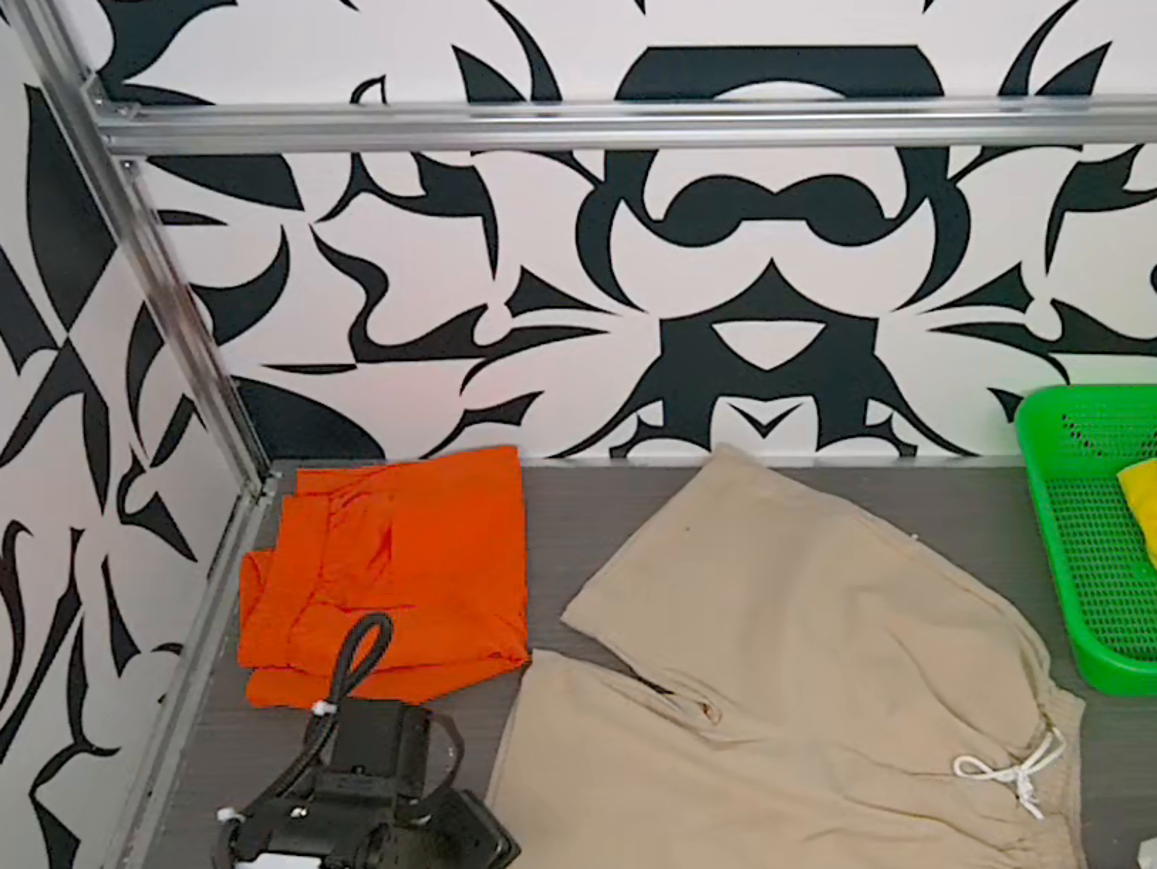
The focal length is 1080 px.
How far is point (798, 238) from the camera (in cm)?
106.9
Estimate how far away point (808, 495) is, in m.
1.230
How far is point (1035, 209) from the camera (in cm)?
104.9
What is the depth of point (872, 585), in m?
1.118
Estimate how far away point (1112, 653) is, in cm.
97.2
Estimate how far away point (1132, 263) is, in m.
1.097
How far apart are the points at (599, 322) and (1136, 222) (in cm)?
55.6
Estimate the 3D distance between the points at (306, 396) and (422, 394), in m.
0.134
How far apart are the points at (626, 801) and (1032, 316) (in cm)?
66.0
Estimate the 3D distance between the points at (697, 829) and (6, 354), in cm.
69.4
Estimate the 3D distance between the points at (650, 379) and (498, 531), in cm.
23.9
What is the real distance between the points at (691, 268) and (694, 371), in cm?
12.9
